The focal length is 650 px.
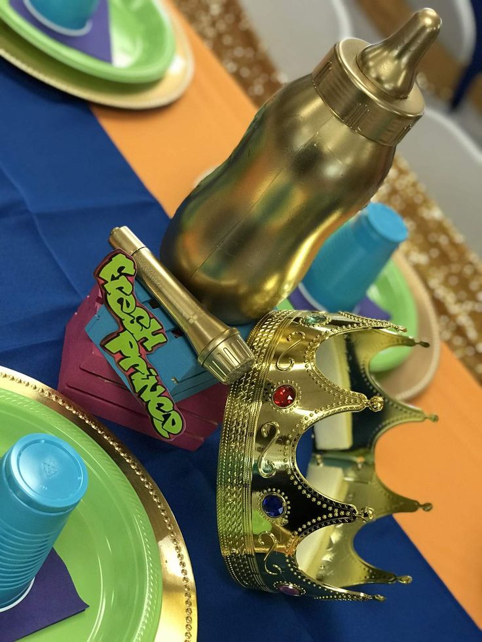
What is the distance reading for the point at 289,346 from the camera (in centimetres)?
48

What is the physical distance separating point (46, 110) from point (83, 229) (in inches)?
6.3

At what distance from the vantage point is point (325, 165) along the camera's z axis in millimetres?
430

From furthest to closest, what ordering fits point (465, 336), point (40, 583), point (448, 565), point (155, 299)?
point (465, 336) → point (448, 565) → point (155, 299) → point (40, 583)

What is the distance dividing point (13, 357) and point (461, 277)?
4.45ft

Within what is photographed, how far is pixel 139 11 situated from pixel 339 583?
763 mm

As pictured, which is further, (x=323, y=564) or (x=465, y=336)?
(x=465, y=336)

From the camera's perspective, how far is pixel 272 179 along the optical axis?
45cm

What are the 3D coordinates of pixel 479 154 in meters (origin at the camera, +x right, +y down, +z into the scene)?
(0.48, -0.34, 1.31)

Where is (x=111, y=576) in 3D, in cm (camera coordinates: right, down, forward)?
(-9, 17, 44)

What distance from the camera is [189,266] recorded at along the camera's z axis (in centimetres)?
50

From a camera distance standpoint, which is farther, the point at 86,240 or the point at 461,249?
the point at 461,249

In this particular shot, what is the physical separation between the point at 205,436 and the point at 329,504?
166mm

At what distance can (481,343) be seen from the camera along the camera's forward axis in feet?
5.25

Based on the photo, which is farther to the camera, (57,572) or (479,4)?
(479,4)

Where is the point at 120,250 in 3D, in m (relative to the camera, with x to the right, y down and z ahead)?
(-0.09, -0.05, 0.47)

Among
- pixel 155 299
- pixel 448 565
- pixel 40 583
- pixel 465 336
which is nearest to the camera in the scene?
pixel 40 583

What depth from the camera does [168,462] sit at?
556 millimetres

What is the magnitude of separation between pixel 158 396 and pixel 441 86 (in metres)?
1.56

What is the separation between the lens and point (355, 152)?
428mm

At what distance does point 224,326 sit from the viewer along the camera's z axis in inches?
18.4

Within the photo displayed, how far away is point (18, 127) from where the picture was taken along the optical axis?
699 millimetres

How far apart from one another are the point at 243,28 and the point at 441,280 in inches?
35.7
